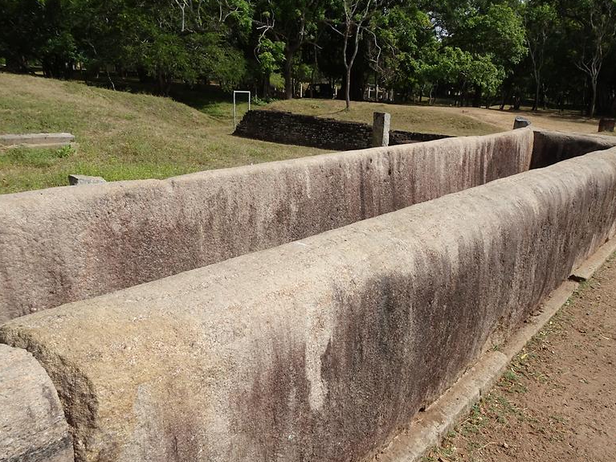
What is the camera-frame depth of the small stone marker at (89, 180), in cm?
538.7
